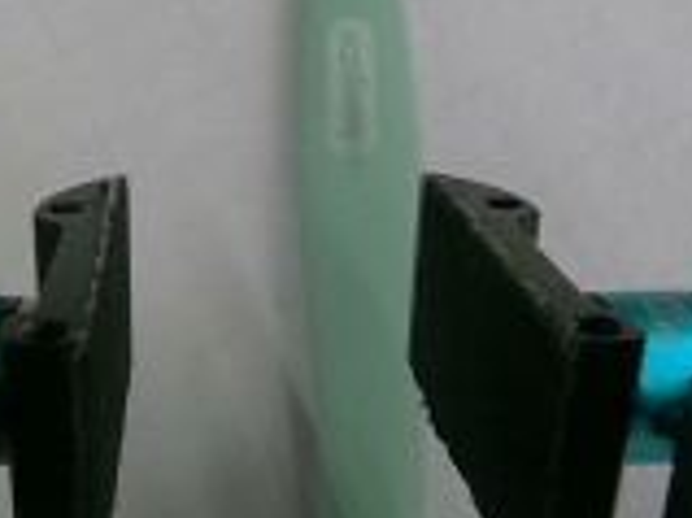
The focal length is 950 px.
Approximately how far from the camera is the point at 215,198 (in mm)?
145

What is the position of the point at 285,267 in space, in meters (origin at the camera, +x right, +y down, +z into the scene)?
(-0.009, 0.001, 0.141)

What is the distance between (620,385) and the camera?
0.073 m

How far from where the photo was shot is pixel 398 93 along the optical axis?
153 millimetres

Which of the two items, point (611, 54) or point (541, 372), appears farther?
point (611, 54)

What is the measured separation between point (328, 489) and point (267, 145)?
0.176 feet

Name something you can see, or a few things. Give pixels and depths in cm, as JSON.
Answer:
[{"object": "mint-handled utensil", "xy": [359, 267], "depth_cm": 14.1}]

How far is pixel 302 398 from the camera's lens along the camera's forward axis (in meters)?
0.133

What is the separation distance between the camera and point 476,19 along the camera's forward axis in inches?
6.27

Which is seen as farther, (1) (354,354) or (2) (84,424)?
(1) (354,354)

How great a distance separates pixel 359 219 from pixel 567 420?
74mm

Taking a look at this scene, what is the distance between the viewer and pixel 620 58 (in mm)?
157

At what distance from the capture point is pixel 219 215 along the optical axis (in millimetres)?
144

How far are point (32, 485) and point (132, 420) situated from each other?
0.202 ft

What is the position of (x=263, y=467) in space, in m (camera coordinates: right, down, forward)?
(-0.012, 0.028, 0.129)

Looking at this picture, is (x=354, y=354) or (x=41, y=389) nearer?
(x=41, y=389)

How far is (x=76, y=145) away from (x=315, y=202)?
40mm

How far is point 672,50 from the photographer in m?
0.158
